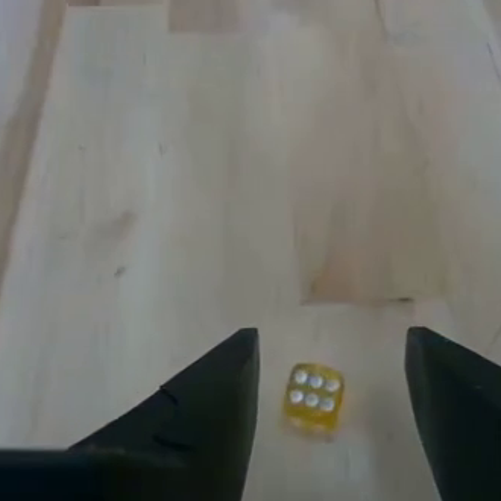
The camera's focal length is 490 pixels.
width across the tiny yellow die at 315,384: 1.5 centimetres.
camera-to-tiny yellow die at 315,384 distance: 13.3 centimetres.
